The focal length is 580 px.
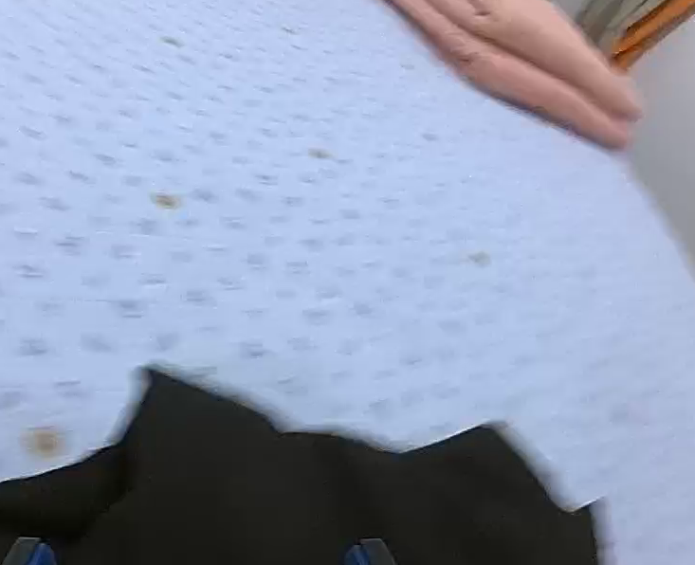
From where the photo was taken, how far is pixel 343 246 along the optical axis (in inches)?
20.66

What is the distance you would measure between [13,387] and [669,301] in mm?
1020

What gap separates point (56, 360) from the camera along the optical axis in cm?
31.5

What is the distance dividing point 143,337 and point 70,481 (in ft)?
0.41

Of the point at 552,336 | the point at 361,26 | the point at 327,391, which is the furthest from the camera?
the point at 361,26

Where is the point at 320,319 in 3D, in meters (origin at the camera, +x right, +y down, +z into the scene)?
(-0.021, 0.029, 0.448)

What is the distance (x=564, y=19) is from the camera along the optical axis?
1.33 meters

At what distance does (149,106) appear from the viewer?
20.82 inches

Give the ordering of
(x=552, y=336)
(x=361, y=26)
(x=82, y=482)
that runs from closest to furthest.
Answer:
(x=82, y=482), (x=552, y=336), (x=361, y=26)

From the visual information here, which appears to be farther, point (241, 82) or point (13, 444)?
point (241, 82)

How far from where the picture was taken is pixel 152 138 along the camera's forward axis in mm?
496

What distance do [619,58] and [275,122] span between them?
1818mm

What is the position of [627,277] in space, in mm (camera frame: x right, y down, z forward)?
(459, -28, 879)

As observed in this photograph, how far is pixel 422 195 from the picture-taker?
2.174 ft

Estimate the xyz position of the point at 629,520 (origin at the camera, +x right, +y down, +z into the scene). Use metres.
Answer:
(0.299, 0.218, 0.510)

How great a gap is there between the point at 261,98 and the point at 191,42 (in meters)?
0.13

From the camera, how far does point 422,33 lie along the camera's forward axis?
1.11 m

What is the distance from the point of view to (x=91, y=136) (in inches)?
18.18

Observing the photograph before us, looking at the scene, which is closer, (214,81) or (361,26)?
(214,81)

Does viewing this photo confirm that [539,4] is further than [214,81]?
Yes

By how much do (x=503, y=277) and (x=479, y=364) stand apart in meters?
0.16

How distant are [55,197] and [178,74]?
0.26 m

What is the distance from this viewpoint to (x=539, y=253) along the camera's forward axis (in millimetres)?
736
